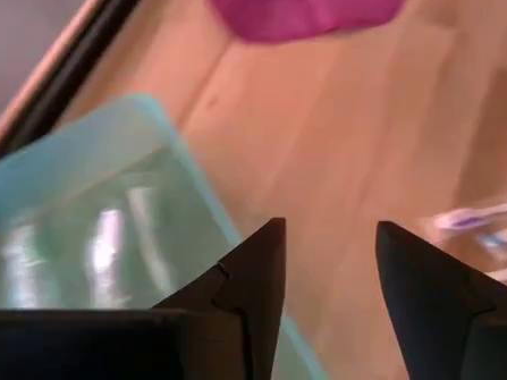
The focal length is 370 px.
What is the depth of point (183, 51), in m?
0.321
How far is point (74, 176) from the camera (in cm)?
26.8
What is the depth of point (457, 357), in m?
0.063
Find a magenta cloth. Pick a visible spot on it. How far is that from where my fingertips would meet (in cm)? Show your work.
Where the fingertips would meet: at (333, 243), depth ≈ 11.0 cm
Magenta cloth: at (278, 6), depth ≈ 33.2 cm
Forward = object depth − fingertip depth = 33.2 − 11.0 = 22.2 cm
Right of the fingertips ≈ -2.9 cm
Down from the fingertips ≈ -17.6 cm
Distance = √(forward² + right² + down²) = √(22.2² + (-2.9)² + (-17.6)²) = 28.5 cm
